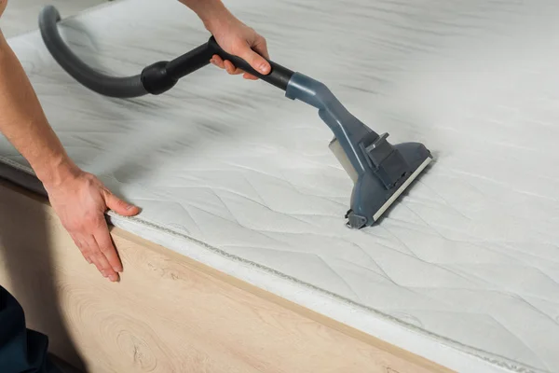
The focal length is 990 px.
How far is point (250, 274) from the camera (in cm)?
138.1
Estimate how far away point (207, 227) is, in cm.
147.4
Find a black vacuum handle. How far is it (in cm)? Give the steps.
Pixel: (198, 61)
Endpoints: (143, 72), (290, 70)
Apparent size = √((290 − 143)² + (72 − 70)²) = 147 px
Actual size ≈ 25.0 cm
Distance = focal length × actual size ÷ apparent size = 990 × 25.0 ÷ 147 = 168.4 cm
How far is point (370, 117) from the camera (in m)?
1.71
